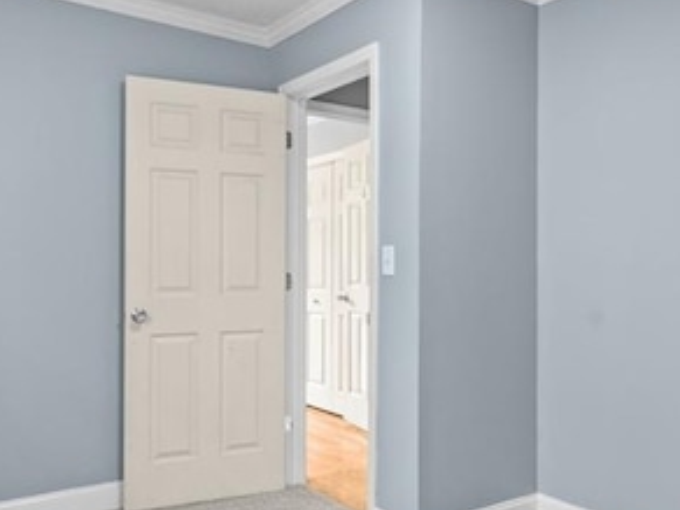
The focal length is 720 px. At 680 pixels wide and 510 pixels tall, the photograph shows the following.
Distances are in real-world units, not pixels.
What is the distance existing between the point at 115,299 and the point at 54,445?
0.73 metres

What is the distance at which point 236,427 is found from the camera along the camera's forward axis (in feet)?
12.1

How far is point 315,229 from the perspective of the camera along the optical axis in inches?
236

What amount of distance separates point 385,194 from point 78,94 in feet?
5.10

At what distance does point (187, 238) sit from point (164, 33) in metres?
1.06

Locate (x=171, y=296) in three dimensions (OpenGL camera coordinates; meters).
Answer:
(-0.82, -0.21, -3.58)

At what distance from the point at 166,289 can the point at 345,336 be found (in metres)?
2.27

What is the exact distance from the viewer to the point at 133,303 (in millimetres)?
3500

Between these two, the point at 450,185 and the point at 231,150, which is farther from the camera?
the point at 231,150

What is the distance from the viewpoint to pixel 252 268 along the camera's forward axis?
3.78 m

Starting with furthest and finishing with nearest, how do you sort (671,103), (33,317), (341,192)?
1. (341,192)
2. (33,317)
3. (671,103)

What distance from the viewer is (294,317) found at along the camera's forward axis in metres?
3.91

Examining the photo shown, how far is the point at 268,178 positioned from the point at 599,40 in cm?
176

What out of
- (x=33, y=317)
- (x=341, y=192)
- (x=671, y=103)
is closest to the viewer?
(x=671, y=103)

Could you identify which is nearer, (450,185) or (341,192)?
(450,185)

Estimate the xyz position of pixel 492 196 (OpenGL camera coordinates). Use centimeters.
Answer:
(68, 25, -313)

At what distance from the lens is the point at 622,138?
2900mm

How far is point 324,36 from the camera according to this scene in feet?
11.8

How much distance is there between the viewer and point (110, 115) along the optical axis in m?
3.58

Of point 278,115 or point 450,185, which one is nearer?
point 450,185

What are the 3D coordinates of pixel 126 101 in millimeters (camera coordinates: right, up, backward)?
(-1002, 725, -3524)

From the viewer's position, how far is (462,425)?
300cm

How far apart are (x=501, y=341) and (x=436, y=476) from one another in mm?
664
